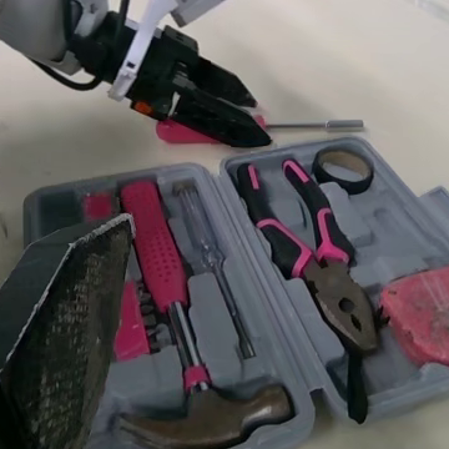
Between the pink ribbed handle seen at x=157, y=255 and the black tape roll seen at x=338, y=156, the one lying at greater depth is the black tape roll.
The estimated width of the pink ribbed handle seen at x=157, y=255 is 20 millimetres.
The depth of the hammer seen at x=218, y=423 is 211 millimetres.
